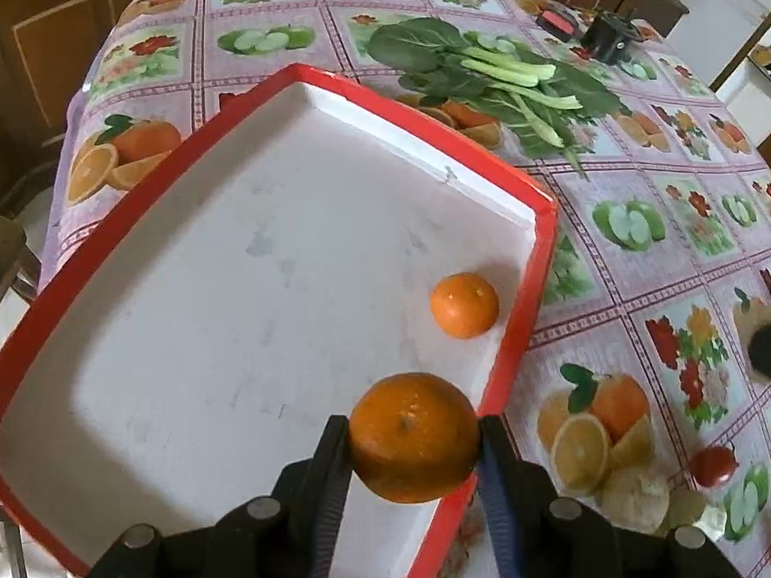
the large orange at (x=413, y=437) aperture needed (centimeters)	3.4
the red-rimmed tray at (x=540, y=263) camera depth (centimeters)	22.7
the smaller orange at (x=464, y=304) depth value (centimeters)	20.1
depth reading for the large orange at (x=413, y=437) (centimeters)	10.2
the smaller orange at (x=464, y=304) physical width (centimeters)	3.4
